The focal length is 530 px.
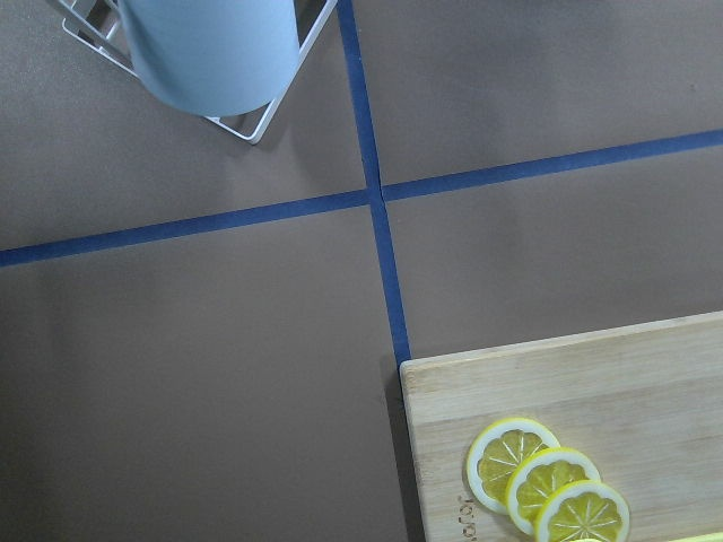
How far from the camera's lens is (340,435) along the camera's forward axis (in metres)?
0.331

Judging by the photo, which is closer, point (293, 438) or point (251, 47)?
point (251, 47)

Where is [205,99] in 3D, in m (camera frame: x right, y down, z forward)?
(-0.066, -0.073, 0.220)

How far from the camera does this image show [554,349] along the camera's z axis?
0.316 meters

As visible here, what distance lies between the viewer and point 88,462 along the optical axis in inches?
13.01

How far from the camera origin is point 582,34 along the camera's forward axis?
325 mm

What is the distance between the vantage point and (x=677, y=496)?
32.0cm

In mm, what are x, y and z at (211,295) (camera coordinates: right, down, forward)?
(-94, 13, 328)

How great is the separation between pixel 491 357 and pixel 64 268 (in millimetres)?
269

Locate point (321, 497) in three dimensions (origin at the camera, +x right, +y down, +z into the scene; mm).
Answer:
(-26, 141, 332)

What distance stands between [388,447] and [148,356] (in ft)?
0.528

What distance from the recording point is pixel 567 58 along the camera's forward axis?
0.325 metres

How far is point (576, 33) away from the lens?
1.065 ft

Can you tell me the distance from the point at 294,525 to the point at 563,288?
0.742ft

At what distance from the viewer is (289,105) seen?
32.5cm

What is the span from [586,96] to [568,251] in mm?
97

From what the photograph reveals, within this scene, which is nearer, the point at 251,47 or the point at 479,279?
the point at 251,47

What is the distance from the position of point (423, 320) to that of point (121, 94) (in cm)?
23.4

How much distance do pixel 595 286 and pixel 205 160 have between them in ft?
0.840

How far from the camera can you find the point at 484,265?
329 mm
